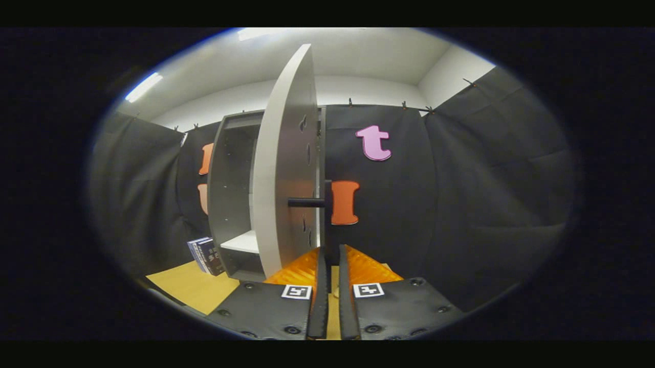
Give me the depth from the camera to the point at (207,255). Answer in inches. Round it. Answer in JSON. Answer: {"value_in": 23}
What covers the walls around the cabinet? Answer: Black fabric
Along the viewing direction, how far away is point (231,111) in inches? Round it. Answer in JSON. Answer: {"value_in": 66}
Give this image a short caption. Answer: Gripper facing an open grey cabinet
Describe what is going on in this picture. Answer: A wide-angle view shows a two-fingered gripper with orange parts and printed square markers in front of a grey cabinet whose door is open. Black fabric hangs behind the cabinet, with a pink letter t and some orange shapes on it. A small dark stack of items stands on a yellow surface to the left.
